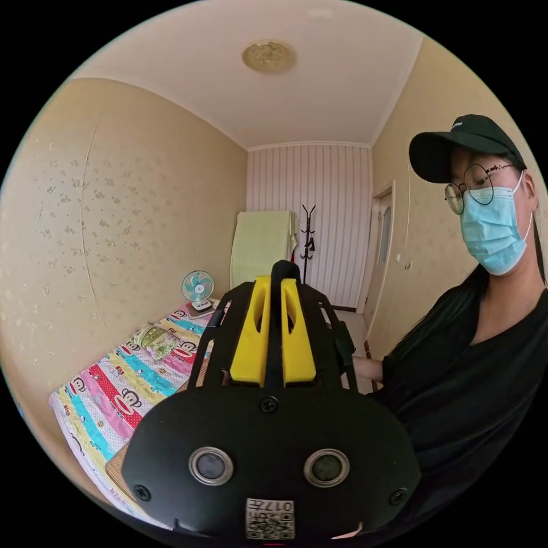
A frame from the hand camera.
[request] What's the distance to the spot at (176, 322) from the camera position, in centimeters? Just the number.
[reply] 150.3
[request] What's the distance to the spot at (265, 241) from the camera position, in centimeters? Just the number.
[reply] 246.2
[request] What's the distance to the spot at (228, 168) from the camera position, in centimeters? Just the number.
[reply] 207.0
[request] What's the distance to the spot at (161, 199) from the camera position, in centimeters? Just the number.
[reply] 127.0
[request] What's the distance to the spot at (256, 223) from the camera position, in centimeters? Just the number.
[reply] 246.3
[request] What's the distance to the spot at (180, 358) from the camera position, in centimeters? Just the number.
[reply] 108.4
